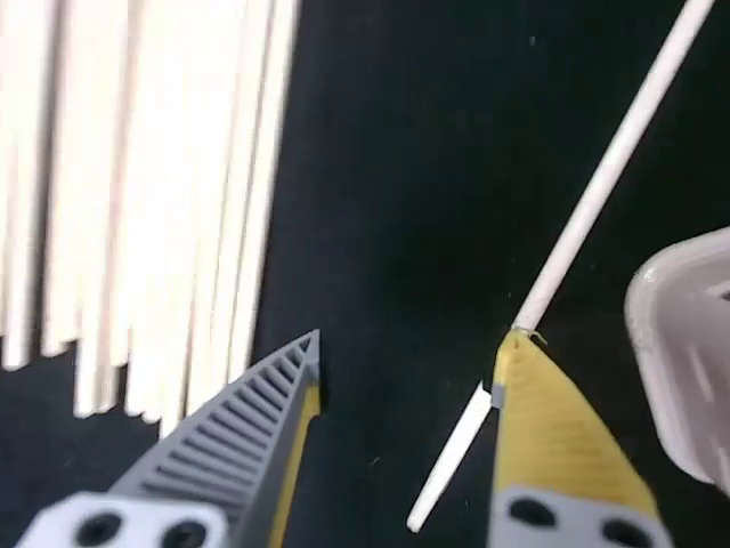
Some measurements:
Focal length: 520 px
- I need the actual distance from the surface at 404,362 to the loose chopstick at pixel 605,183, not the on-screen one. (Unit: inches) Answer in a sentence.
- The segment joining the surface at 404,362 and the loose chopstick at pixel 605,183 has a length of 2.9 in.
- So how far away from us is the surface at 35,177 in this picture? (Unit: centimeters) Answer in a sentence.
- From where the picture was taken, the surface at 35,177 is about 14.8 cm away.
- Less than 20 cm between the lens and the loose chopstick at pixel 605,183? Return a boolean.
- True
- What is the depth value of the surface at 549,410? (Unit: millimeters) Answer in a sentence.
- The range from the camera to the surface at 549,410 is 101 mm.
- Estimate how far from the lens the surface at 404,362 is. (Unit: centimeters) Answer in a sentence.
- The camera sees the surface at 404,362 at a depth of 15.1 cm.
